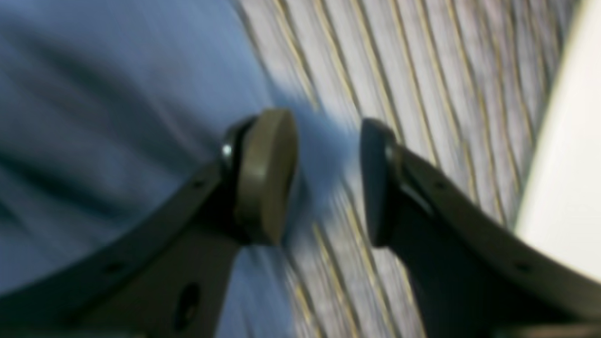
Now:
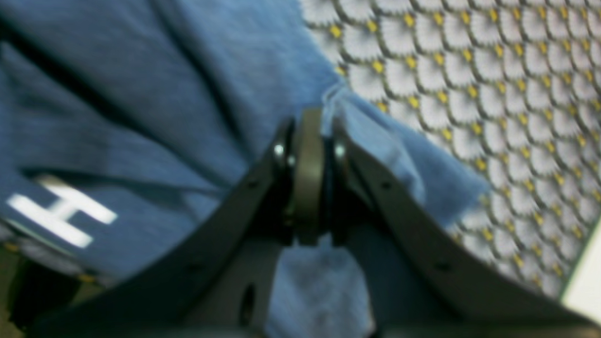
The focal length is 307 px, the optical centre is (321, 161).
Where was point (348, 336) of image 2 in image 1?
[270, 323]
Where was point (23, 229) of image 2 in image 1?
out of view
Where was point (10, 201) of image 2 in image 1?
out of view
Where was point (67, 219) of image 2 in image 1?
out of view
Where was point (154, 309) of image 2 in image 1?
on the gripper
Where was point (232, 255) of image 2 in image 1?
on the gripper
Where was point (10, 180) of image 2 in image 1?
out of view
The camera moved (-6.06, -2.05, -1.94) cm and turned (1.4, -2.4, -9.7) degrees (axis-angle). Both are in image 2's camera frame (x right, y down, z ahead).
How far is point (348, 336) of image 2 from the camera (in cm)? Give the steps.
Match in image 1: (270, 323)
Lens distortion: small
Without the rotation = (270, 323) rotated by (-1.4, 2.4, 9.7) degrees = (255, 321)
Parallax in x = 255 - 348 = -93 px
Pixels from centre = 255 - 321 = -66 px
Depth = (focal length * move right - pixels from centre * move ahead) / parallax = (307 * (-6.06) - (-66) * (-1.94)) / (-93) = (-1860.42 - 128.04) / (-93) = -1988.46 / (-93) = 21.4 cm
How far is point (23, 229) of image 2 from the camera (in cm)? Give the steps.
Match in image 1: out of view, so can't triangulate
Depth ≈ 15.0 cm
